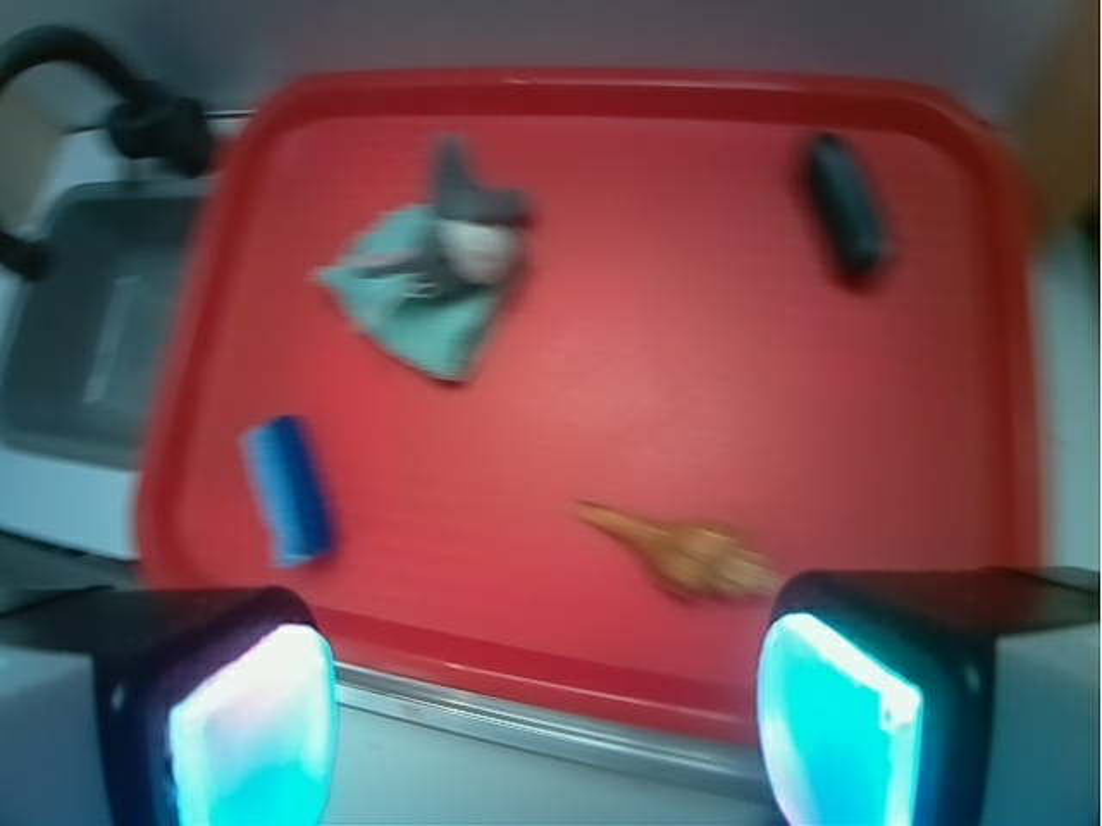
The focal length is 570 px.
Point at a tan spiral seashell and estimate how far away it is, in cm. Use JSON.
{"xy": [681, 551], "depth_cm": 28.1}
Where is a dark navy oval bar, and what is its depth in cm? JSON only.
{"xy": [844, 207], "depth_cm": 28.8}
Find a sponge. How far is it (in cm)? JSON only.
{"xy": [288, 491], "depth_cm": 30.2}
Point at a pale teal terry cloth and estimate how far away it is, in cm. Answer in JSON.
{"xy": [410, 295], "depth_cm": 33.0}
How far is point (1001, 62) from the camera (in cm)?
28.0
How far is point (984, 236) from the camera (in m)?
0.291
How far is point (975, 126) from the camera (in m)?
0.290
